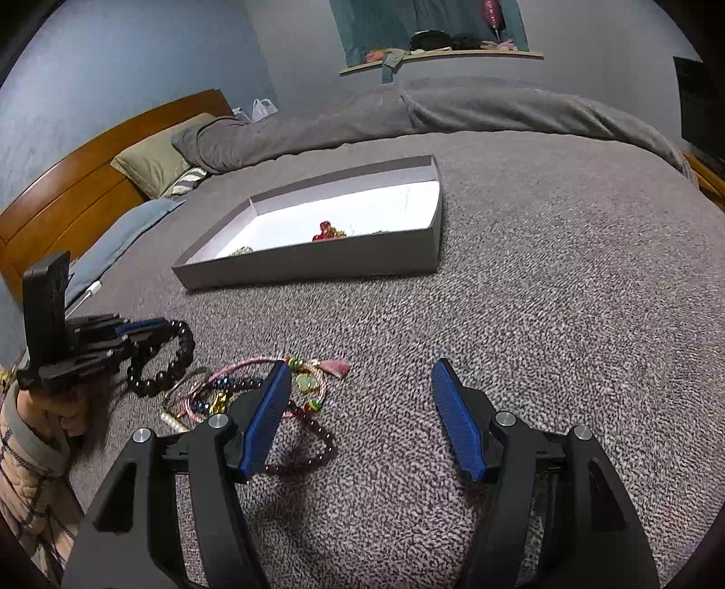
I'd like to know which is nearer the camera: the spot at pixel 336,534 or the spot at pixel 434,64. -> spot at pixel 336,534
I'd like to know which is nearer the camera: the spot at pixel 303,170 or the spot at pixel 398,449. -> spot at pixel 398,449
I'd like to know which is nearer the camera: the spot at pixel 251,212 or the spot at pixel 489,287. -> spot at pixel 489,287
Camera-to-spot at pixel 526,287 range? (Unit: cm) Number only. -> 15.4
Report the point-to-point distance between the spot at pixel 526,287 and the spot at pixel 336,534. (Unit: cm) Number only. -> 17.0
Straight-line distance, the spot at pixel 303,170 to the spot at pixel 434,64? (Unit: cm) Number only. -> 184.4
